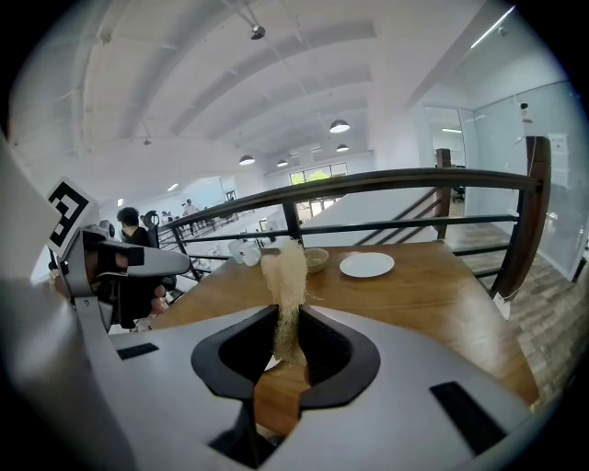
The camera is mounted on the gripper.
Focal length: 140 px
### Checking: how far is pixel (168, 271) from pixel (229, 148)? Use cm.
Approximately 526.3 cm.

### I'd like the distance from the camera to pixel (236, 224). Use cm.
Approximately 435.8 cm.

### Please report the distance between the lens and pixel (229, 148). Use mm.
Approximately 3981 mm.

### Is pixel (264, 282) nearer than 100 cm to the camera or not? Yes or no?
Yes.

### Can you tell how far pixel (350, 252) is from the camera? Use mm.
Approximately 522 mm.

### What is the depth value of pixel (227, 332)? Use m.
Approximately 0.060 m.

